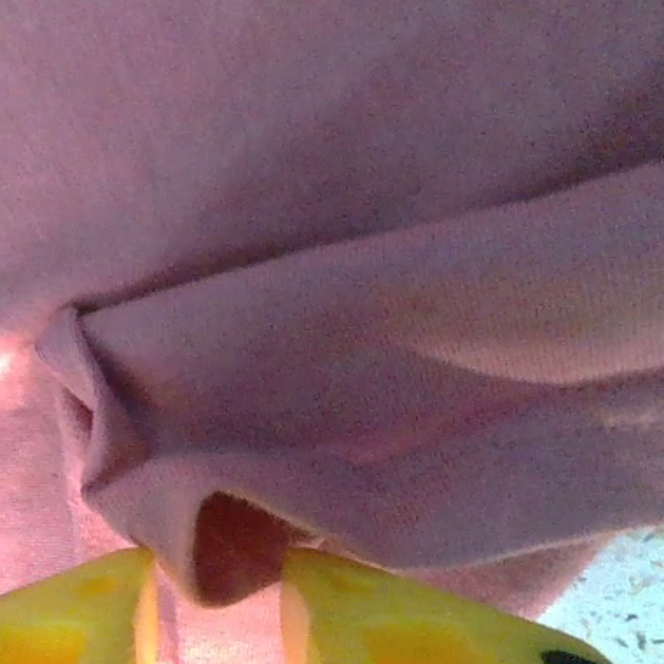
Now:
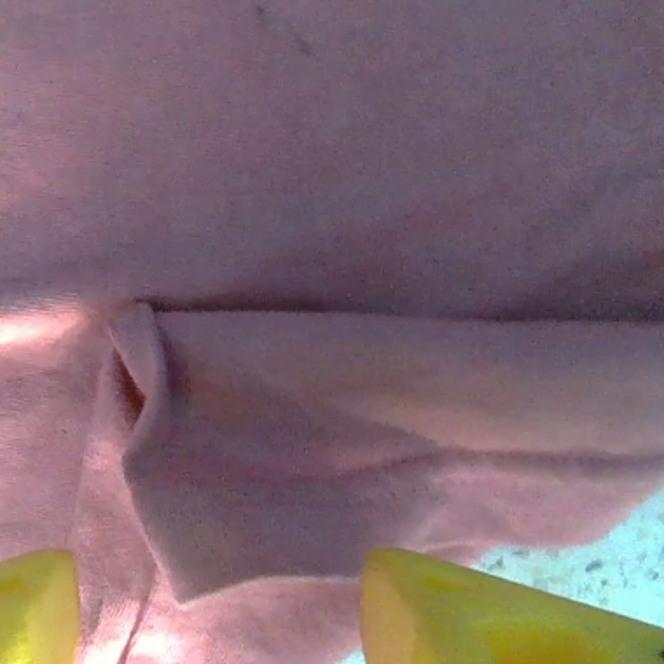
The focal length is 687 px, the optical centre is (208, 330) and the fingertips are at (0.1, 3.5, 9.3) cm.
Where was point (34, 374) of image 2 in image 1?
[1, 419]
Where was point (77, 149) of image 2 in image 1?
out of view
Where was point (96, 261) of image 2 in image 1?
[10, 275]
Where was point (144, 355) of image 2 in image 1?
[77, 368]
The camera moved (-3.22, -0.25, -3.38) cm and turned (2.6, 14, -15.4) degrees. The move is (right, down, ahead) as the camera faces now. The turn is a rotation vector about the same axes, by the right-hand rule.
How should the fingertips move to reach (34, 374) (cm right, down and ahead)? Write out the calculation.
In image 1: (1, 419)
Lens distortion: small
Corrected for the turn = (1, 419) rotated by (-2.6, -14, 15.4) degrees = (-225, 373)
Parallax in x = -225 - 34 = -259 px
Pixels from centre = -225 - 208 = -433 px
Depth = (focal length * move right - pixels from centre * move ahead) / parallax = (687 * (-3.22) - (-433) * (-3.38)) / (-259) = (-2212.14 - 1463.54) / (-259) = -3675.68 / (-259) = 14.2 cm
Right of the camera = (x - centre x) * depth / focal length = (34 - 208) * 14.2 / 687 = -3.6 cm
Down from the camera = (y - centre y) * depth / focal length = (374 - 330) * 14.2 / 687 = 0.9 cm
From the fingertips = (right, down, depth) - fingertips = (-3.6, 0.9, 14.2) - (0.1, 3.5, 9.3) = (-3.7, -2.6, 4.9) cm
Between the fingers? no
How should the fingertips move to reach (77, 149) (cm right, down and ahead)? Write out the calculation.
In image 1: out of view, so can't triangulate
Depth by eye ≈ 13.4 cm
Right of the camera = (x - centre x) * depth / focal length = (77 - 208) * 13.4 / 687 = -2.6 cm
Down from the camera = (y - centre y) * depth / focal length = (149 - 330) * 13.4 / 687 = -3.5 cm
From the fingertips = (right, down, depth) - fingertips = (-2.6, -3.5, 13.4) - (0.1, 3.5, 9.3) = (-2.7, -7.0, 4.1) cm
Between the fingers? no
